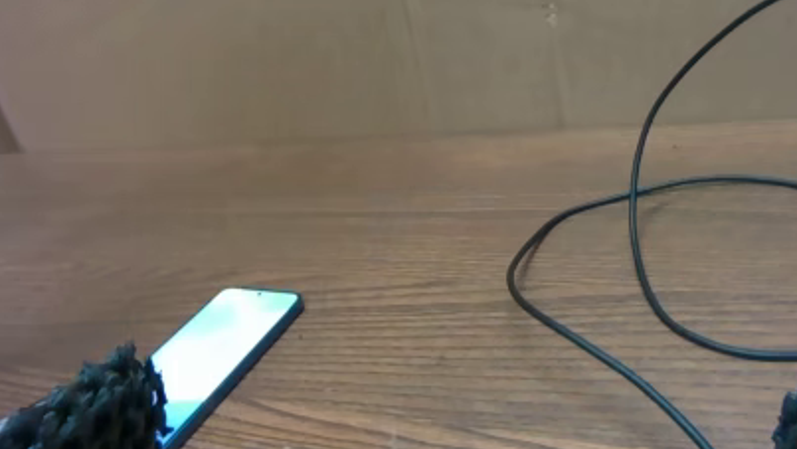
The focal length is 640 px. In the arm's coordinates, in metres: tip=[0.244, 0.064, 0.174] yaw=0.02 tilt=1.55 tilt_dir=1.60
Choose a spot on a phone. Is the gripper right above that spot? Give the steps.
Phone: pixel (214, 349)
Where the gripper would land: below the picture
Error right in the picture: about -0.214 m
Error up in the picture: about 0.245 m
Picture right, in the arm's axes = (cos(yaw), sin(yaw)) = (cos(0.02), sin(0.02)) = (1.000, 0.020)
Picture up, in the arm's axes = (-sin(yaw), cos(yaw)) = (-0.020, 1.000)
Move = error right * picture right + error up * picture up = -0.214 * (1.000, 0.020) + 0.245 * (-0.020, 1.000) = (-0.219, 0.241) m
Goal = tip + move = (0.244, 0.064) + (-0.219, 0.241) = (0.025, 0.305) m
Distance to move = sqrt((-0.219)^2 + 0.241^2) = 0.326 m
Lined up (within 0.02 m)? 0.326 >= 0.02, so no
